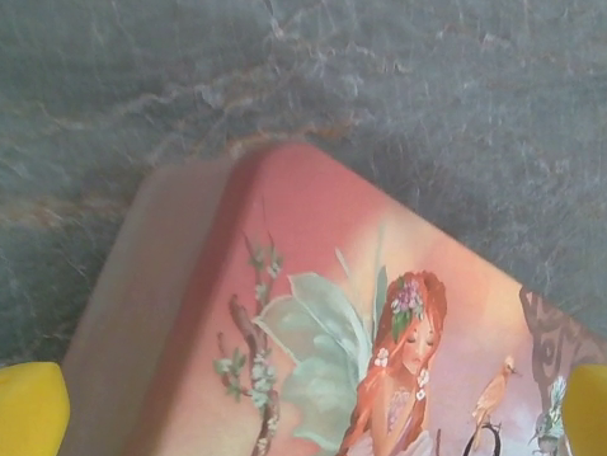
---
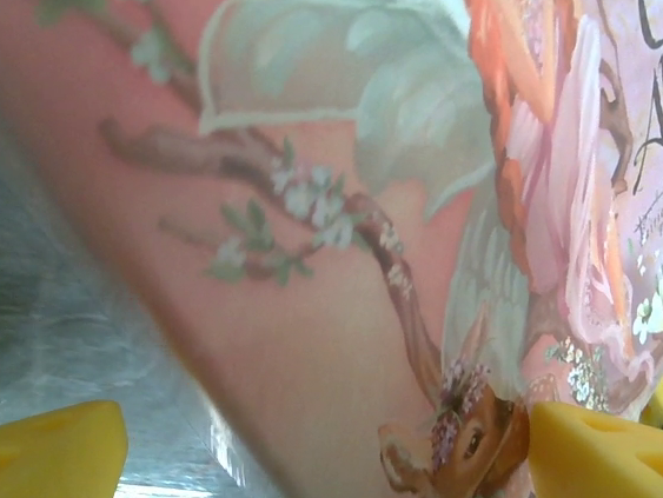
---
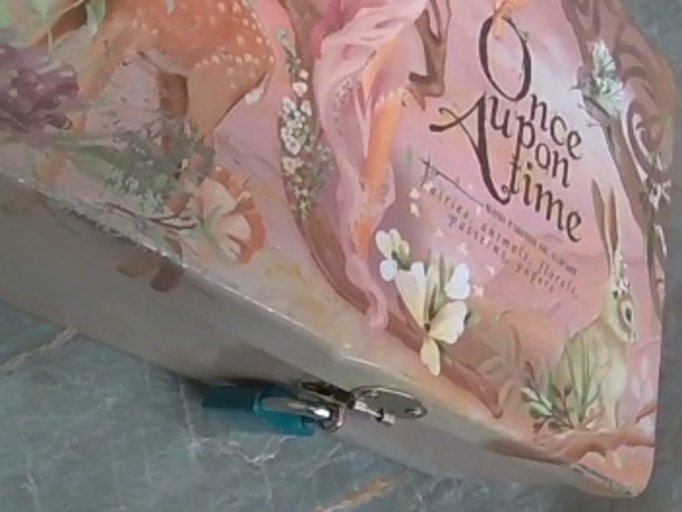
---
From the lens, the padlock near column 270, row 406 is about 21 centimetres away.
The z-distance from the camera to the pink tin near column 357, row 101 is 18 centimetres.
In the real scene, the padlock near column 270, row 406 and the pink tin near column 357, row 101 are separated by 9 centimetres, point to point.
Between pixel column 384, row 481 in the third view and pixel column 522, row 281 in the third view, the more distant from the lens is pixel column 384, row 481 in the third view.
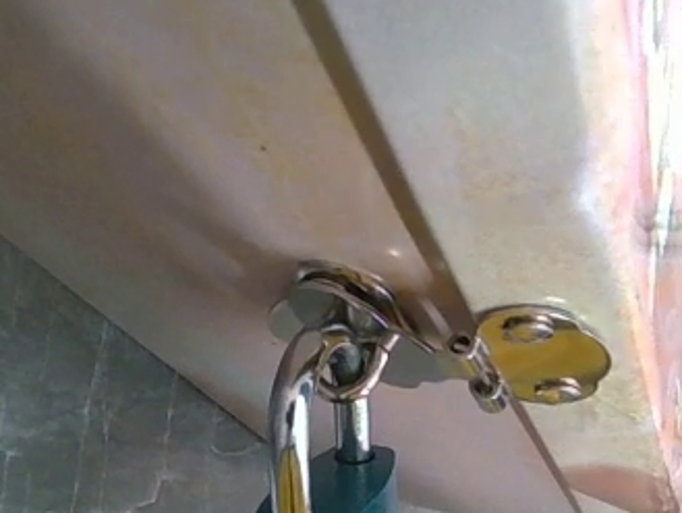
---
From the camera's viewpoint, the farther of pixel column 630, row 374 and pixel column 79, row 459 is pixel column 79, row 459.
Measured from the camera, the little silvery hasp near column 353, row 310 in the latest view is 9 centimetres away.
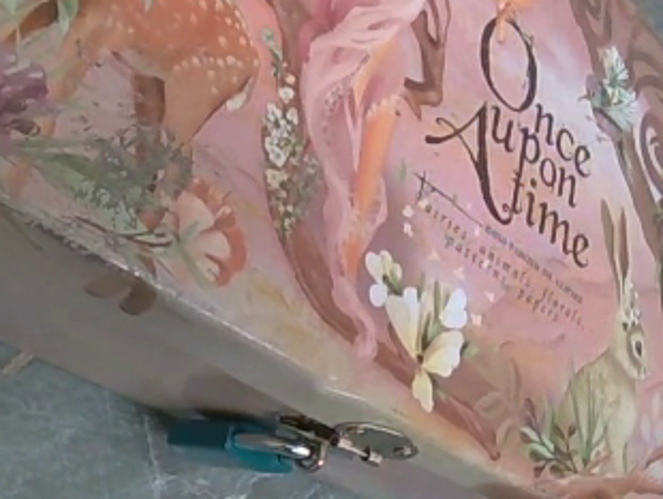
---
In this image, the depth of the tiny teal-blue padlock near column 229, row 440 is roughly 21 centimetres.
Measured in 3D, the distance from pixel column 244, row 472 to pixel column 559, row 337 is 10 centimetres.
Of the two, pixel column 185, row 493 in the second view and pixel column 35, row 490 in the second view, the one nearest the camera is pixel column 35, row 490 in the second view.
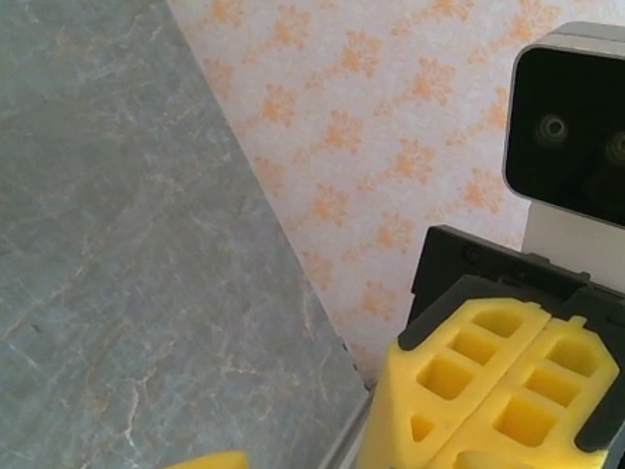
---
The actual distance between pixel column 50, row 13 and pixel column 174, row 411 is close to 34 centimetres.
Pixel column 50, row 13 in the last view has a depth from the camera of 49 centimetres.
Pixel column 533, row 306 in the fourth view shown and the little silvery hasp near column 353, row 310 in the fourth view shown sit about 2 centimetres from each other.
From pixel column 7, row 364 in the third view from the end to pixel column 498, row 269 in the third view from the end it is 8 centimetres.
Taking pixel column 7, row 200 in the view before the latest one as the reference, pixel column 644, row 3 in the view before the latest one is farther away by 40 centimetres.
